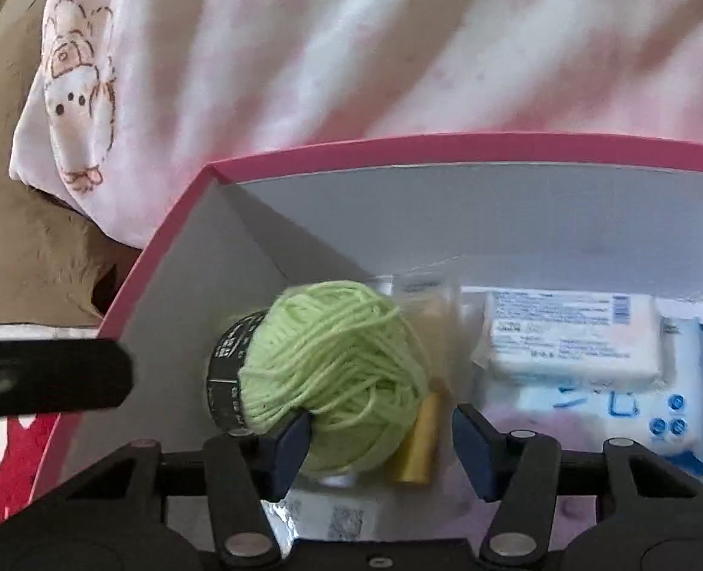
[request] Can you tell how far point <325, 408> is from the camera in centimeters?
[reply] Seen from the camera, point <325, 408> lies at a depth of 14.6 cm.
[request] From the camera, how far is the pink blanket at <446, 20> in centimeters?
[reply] From the viewpoint of this photo, the pink blanket at <446, 20> is 17.6 cm away.
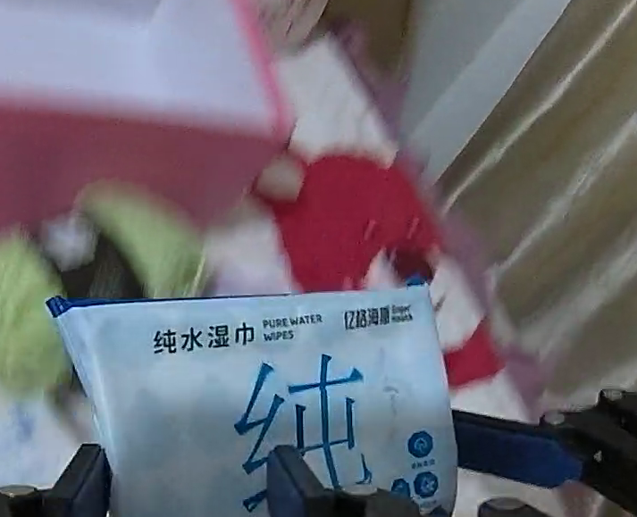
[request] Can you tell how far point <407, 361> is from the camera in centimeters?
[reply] Seen from the camera, point <407, 361> lies at a depth of 17.5 cm.
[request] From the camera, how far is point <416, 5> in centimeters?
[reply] From the viewpoint of this photo, point <416, 5> is 82.5 cm away.
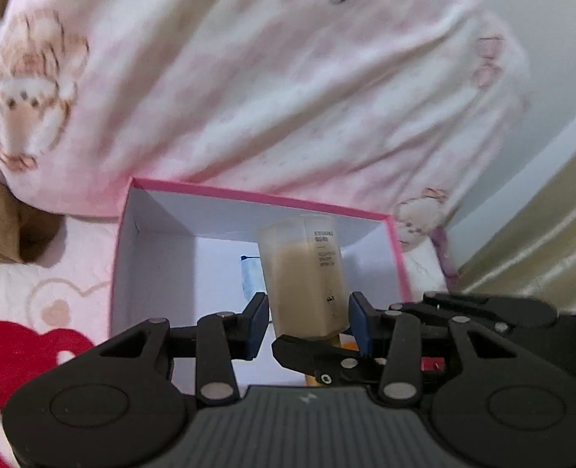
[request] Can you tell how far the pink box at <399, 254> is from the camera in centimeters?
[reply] Seen from the camera, the pink box at <399, 254> lies at a depth of 33.4 cm.
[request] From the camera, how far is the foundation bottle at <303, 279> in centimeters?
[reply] From the viewpoint of this photo, the foundation bottle at <303, 279> is 14.9 cm away.
